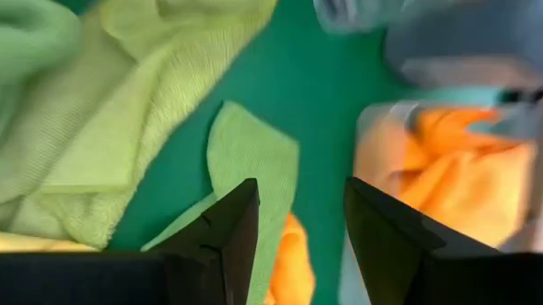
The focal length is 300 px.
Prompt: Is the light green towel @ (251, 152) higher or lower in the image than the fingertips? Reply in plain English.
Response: In the image, the light green towel @ (251, 152) appears higher than the fingertips.

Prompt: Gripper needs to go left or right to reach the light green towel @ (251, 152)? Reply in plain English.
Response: With the gripper as reference, the light green towel @ (251, 152) sits to the left.

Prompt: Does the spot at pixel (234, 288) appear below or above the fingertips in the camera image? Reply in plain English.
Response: The spot at pixel (234, 288) appears below the fingertips in the camera image.

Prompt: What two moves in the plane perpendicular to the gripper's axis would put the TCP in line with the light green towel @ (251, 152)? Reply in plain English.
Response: To center the light green towel @ (251, 152) on the tool axis, the gripper moves 2.7 cm left and 3.6 cm down.

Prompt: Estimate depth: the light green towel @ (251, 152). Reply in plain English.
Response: Relative to the camera, the light green towel @ (251, 152) sits at a depth of 24.5 cm.

